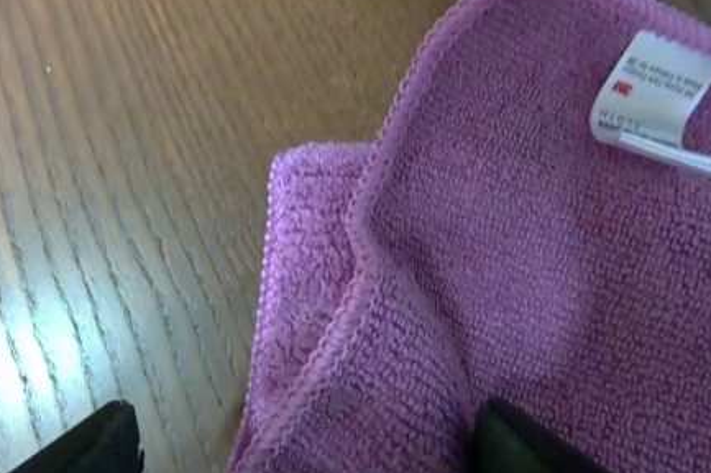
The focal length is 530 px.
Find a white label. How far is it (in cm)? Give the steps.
Location: (655, 86)
Endpoints: (632, 134), (677, 45)
Size in the image = √((677 − 632)² + (134 − 45)²) = 100 px
Actual size ≈ 2.0 cm
Depth = focal length × actual size / size in the image = 530 × 2.0 / 100 = 10.6 cm
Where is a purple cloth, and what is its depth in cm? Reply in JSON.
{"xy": [503, 260], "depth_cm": 10.9}
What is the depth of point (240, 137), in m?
0.15
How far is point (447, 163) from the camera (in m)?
0.11
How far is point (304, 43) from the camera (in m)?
0.16
